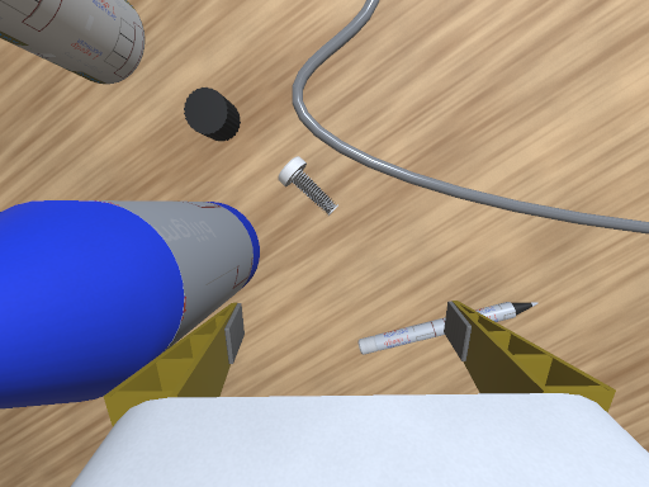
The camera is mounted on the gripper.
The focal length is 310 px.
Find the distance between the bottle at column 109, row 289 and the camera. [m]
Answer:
Roughly 0.084 m
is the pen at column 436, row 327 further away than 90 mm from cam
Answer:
Yes
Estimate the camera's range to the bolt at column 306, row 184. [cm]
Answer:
Roughly 18.4 cm
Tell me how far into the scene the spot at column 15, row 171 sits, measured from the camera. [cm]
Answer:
Roughly 21.0 cm
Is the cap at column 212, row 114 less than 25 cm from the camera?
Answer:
Yes
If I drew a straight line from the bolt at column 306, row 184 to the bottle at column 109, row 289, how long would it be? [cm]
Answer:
Roughly 12.0 cm
